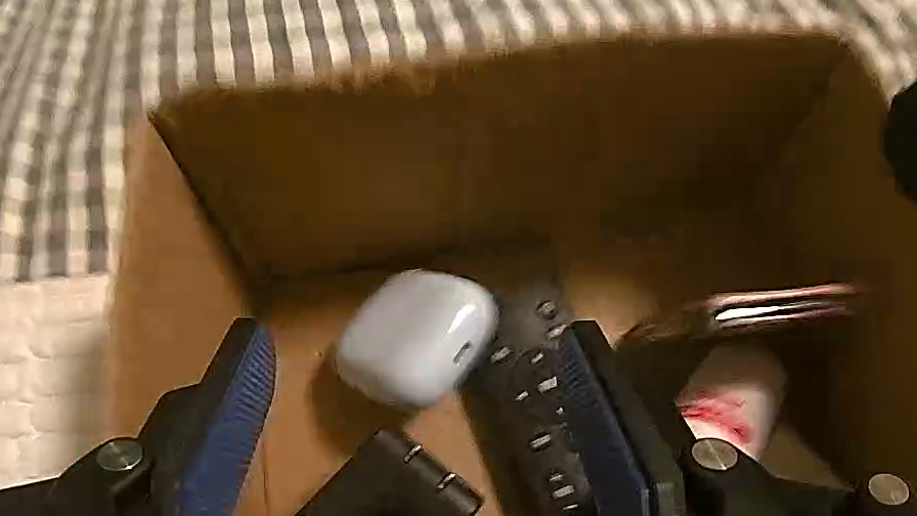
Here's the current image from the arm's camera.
direction to move the black remote to reach the black adapter, left or right: left
To place the black remote at the open cardboard box located at (335,170), the robot would have to move it horizontally to the left in the image.
Which way the pale blue earbud case located at (417,339) moves to reach the red rose tin located at (775,308), left or right in the image: right.
Vertical direction of the open cardboard box located at (335,170) from the red rose tin located at (775,308) in the frame: up
In image terms, the vertical direction the open cardboard box located at (335,170) must move to reach the black remote is down.
